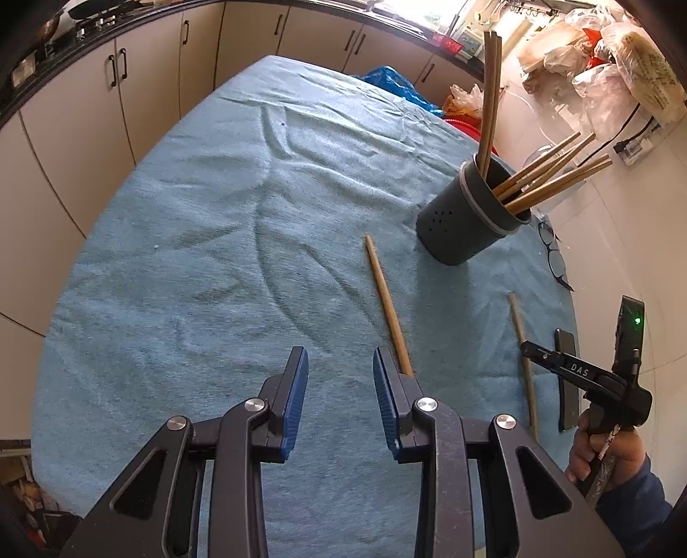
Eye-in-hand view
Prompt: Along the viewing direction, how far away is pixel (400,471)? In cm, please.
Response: 16.6 cm.

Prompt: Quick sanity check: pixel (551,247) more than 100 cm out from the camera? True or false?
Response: False.

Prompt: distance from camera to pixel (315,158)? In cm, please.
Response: 26.5 cm.

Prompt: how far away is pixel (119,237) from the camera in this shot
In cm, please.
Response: 15.8 cm.

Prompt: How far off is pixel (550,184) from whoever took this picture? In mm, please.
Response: 180 mm.

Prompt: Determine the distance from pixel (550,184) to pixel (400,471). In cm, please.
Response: 28.7 cm.

